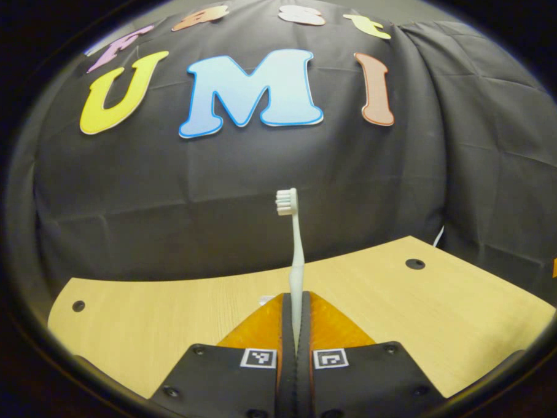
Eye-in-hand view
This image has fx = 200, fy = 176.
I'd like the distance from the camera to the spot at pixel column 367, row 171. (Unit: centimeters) It's roughly 56.6 cm from the lens.
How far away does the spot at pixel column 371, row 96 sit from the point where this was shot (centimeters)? 50.2 cm.
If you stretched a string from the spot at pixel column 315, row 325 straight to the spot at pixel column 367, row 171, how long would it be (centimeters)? Looks like 58.6 cm.
